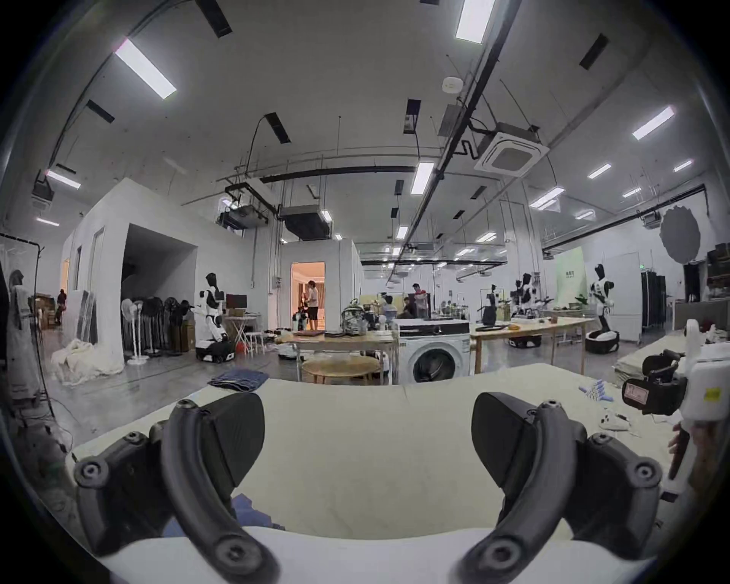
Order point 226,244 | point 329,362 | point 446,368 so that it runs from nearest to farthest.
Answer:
point 446,368 → point 329,362 → point 226,244

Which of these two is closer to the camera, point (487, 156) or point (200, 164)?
point (487, 156)

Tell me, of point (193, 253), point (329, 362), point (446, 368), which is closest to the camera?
point (446, 368)

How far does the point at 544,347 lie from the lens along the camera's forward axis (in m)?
3.34

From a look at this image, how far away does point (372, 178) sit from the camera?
6741 mm

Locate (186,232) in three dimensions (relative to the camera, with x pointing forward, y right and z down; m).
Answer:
(3.590, -3.937, -1.317)

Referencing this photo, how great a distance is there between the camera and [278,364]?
11.369 feet

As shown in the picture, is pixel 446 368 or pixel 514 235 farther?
pixel 514 235

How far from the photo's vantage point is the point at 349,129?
4.41 metres

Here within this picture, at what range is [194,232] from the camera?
12.606 ft

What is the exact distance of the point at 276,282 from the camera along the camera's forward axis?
6.39 m

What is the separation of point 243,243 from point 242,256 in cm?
44.2

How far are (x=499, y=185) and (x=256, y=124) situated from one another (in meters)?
7.75

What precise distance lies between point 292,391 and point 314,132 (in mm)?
5808

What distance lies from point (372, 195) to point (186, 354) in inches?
309.53

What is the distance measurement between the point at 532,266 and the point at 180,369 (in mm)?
8968

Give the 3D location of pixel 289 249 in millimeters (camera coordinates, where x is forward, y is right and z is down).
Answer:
(6697, -2455, -1403)

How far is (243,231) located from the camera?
5.99 m

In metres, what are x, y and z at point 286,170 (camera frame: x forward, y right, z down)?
(5.602, -2.390, -3.677)

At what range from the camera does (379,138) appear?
4741 millimetres

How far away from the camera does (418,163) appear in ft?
10.99

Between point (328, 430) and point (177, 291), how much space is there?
214.10 inches
